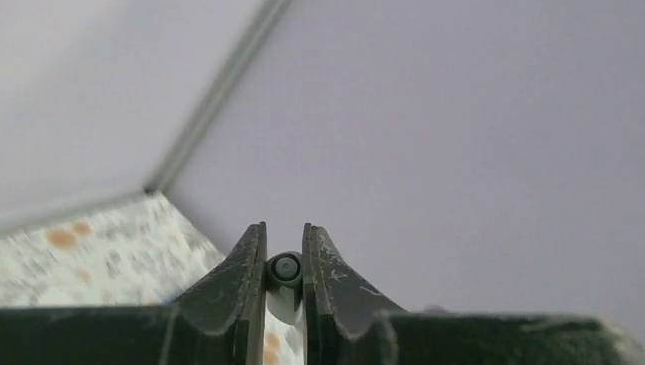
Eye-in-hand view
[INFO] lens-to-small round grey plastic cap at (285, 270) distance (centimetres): 12.3
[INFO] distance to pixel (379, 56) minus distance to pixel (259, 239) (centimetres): 56.8
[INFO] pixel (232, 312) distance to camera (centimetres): 7.3
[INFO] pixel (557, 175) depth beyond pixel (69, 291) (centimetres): 11.7
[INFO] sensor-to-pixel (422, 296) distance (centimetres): 72.9
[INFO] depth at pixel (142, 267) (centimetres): 64.0
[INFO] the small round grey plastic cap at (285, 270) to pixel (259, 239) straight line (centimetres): 1.2
